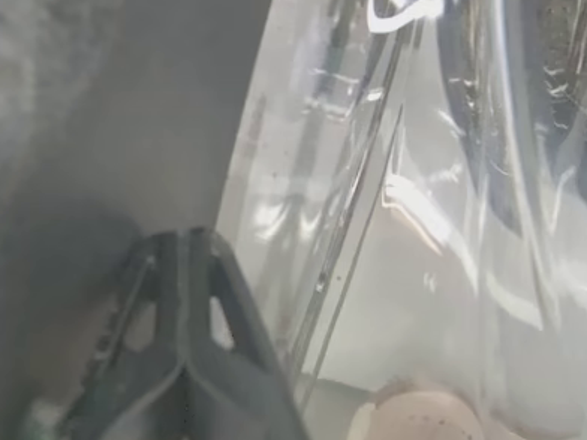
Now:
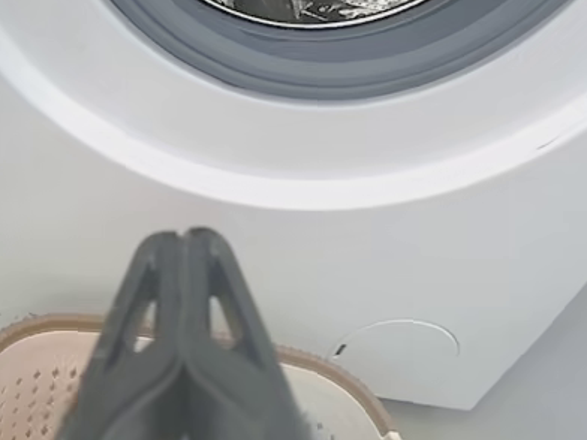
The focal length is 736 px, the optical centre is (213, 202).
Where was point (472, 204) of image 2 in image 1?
out of view
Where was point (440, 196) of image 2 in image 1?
out of view
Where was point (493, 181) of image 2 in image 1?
out of view
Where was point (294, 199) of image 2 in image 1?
out of view
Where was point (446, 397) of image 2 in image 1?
out of view
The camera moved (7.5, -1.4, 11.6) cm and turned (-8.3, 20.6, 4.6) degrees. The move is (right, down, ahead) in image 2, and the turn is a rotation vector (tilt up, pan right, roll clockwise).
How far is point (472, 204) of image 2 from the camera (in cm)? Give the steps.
In image 1: out of view, so can't triangulate
Depth ≈ 52.8 cm
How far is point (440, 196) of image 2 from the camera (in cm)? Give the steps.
In image 1: out of view, so can't triangulate
Depth ≈ 52.4 cm
